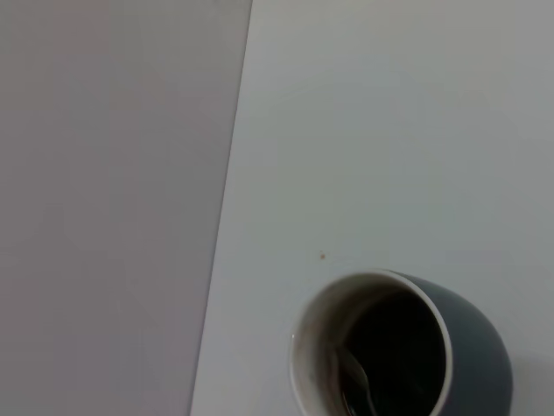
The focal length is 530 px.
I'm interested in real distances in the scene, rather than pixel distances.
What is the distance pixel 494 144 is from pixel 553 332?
115 millimetres

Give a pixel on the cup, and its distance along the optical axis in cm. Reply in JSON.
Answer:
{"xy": [474, 335], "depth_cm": 25.3}

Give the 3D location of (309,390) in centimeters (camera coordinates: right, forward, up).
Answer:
(1.6, 25.8, -8.8)

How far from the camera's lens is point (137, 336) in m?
0.364

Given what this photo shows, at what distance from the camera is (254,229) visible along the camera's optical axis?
42.5cm

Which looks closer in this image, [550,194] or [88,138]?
[550,194]

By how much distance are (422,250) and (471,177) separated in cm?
5.4

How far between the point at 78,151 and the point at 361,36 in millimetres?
232

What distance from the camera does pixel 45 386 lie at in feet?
0.995

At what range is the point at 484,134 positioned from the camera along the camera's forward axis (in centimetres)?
33.4

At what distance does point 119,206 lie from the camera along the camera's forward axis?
0.361 m

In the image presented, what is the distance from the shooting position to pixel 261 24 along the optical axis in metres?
0.500

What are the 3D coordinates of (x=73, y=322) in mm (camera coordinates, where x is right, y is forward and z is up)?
(-123, 323, -69)

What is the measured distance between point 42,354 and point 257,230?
179 mm

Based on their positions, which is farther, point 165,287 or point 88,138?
point 165,287

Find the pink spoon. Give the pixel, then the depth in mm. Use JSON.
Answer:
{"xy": [357, 384], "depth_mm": 298}

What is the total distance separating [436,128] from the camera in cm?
35.5

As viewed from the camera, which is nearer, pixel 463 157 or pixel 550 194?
pixel 550 194

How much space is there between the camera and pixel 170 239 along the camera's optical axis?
0.399 meters
